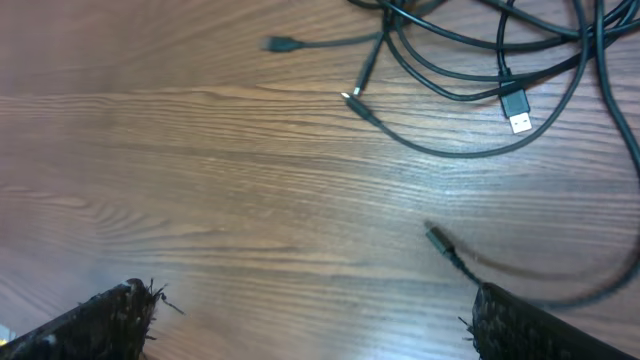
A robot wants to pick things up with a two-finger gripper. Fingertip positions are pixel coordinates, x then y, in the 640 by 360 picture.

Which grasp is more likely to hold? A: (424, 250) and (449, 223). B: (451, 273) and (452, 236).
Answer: A

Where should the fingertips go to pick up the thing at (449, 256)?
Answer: [[432, 259], [463, 233]]

